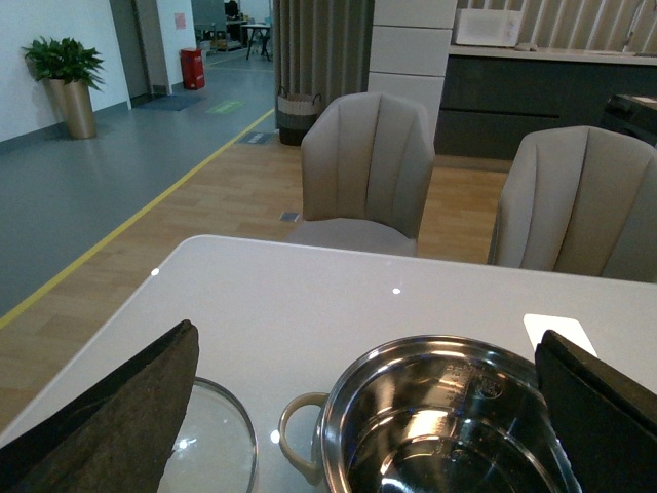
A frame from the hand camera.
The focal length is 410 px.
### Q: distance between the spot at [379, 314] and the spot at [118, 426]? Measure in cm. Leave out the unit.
61.0

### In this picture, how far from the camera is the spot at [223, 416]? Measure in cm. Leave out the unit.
48.7

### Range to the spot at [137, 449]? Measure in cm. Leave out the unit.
7.4

